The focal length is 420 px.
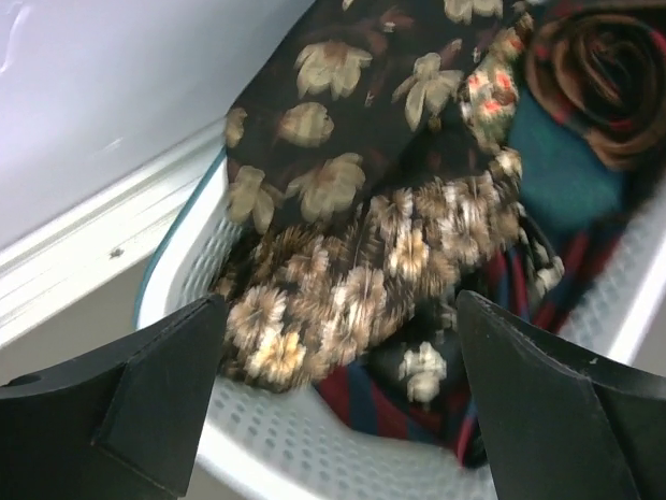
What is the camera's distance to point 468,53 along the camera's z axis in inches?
7.29

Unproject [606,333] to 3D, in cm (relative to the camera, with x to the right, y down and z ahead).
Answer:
(15.5, 4.8, 23.4)

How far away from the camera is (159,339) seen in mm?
100

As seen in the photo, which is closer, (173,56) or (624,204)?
(173,56)

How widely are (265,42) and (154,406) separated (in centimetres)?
23.6

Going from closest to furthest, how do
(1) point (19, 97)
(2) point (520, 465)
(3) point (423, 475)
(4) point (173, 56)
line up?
1. (2) point (520, 465)
2. (1) point (19, 97)
3. (4) point (173, 56)
4. (3) point (423, 475)

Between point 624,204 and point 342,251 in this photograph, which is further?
point 624,204

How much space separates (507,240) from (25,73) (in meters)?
0.26

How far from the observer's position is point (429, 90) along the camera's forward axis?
0.19 m

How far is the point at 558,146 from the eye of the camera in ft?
0.84

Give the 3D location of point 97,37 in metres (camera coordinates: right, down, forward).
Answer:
(-0.101, -0.091, 0.179)

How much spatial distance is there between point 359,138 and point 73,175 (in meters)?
0.18

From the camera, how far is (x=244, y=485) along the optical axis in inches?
7.79

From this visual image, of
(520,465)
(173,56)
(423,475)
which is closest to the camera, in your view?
(520,465)

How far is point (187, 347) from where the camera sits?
0.370ft

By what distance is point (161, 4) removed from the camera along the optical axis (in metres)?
0.19

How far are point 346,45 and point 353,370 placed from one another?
0.18m

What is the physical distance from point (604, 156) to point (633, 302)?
8.8 cm

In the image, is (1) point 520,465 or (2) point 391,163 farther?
(2) point 391,163

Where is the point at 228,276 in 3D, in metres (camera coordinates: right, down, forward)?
(-0.058, 0.015, 0.235)

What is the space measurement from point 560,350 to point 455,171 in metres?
0.17

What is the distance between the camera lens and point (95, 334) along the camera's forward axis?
0.912ft

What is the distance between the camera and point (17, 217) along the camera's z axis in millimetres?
261
